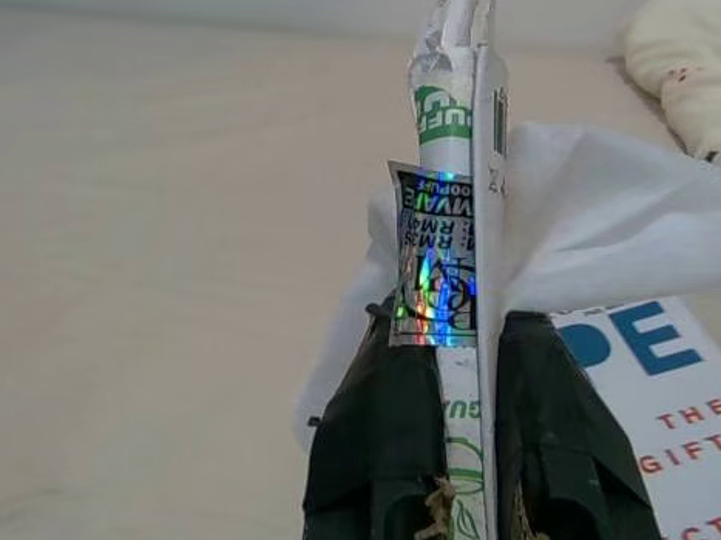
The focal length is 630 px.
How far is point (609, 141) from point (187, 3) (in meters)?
0.904

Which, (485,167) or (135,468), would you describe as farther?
(135,468)

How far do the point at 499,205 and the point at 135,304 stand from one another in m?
0.282

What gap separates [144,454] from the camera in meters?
0.254

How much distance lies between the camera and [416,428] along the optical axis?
0.068m

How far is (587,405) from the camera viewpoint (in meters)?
0.072

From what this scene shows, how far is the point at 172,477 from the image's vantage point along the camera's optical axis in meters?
0.243

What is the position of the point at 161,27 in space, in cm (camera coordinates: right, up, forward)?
(-26.9, 32.9, 84.6)

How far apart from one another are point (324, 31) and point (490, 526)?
83.6 centimetres

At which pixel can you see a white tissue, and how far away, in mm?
[621,216], 106 mm

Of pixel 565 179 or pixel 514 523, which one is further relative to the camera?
pixel 565 179

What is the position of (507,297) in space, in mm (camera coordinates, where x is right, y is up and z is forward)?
(21, -4, 92)

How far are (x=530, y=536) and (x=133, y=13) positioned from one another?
1000 mm

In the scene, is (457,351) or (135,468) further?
(135,468)

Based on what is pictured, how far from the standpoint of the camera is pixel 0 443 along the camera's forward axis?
262mm

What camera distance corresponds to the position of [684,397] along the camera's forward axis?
228 millimetres

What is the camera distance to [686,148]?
51.2 cm

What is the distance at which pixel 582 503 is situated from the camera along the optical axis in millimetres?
62
